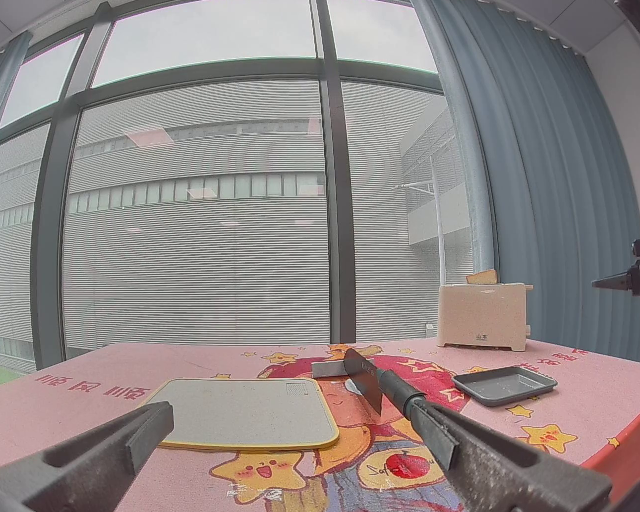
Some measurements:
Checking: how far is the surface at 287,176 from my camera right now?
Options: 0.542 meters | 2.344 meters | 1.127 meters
1.127 meters
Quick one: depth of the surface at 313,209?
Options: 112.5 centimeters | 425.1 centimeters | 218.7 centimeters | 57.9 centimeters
112.5 centimeters
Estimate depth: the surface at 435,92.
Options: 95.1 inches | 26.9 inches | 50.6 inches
50.6 inches
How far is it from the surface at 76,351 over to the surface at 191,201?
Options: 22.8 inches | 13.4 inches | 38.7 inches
38.7 inches
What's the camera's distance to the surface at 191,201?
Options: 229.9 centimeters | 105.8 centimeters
105.8 centimeters
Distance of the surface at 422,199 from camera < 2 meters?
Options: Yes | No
Yes
